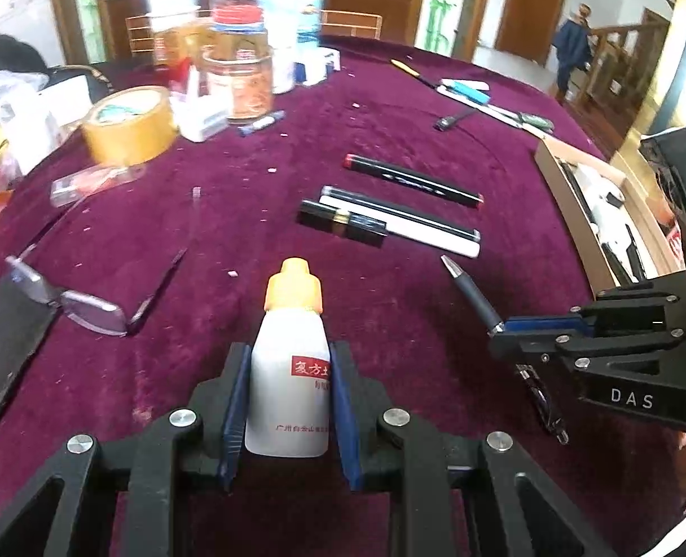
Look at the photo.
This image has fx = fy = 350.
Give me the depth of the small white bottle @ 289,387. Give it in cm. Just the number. 10.1
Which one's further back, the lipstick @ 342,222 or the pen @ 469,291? lipstick
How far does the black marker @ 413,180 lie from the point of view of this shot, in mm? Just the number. 331
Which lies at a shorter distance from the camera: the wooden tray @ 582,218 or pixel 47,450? pixel 47,450
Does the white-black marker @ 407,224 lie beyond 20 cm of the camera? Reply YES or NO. YES.
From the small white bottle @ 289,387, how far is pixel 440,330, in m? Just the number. 0.172
